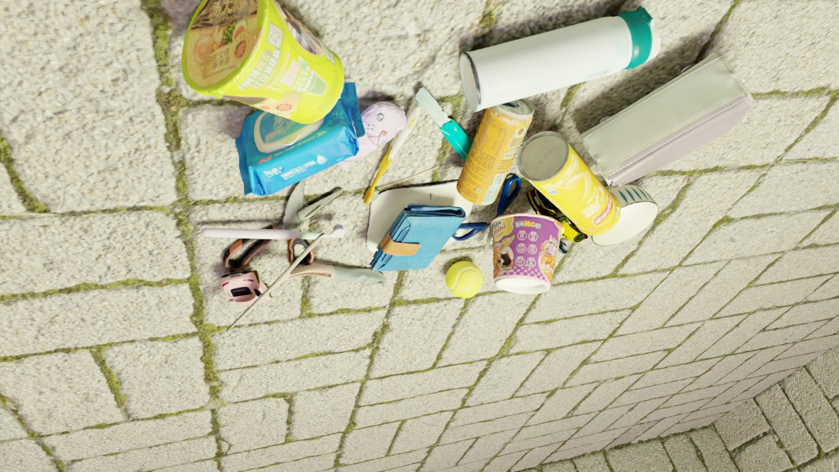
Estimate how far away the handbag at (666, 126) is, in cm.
81.7
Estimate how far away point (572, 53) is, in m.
0.65
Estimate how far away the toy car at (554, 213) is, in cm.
96.0
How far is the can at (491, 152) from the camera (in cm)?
77.9
